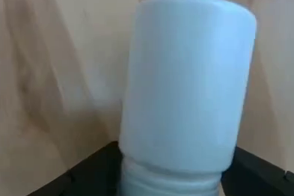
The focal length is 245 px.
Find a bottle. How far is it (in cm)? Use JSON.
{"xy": [184, 107], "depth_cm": 7.2}
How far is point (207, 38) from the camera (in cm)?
6.9
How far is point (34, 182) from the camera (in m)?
0.094
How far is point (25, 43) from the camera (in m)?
0.088
